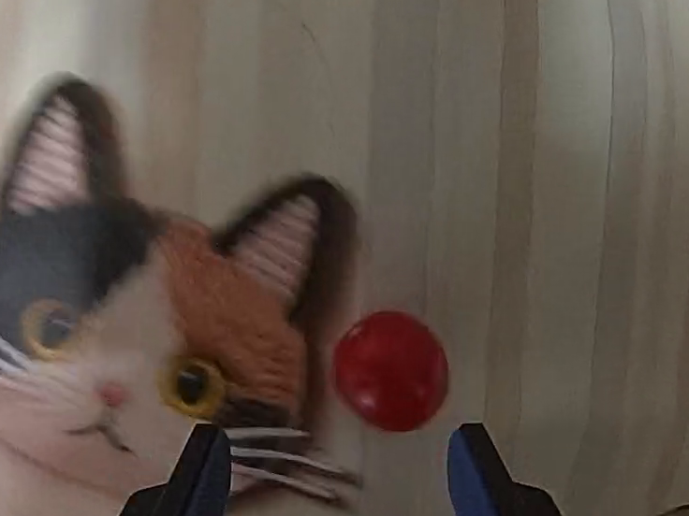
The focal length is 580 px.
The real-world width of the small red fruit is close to 1.3 in.
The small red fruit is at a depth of 5.8 in.
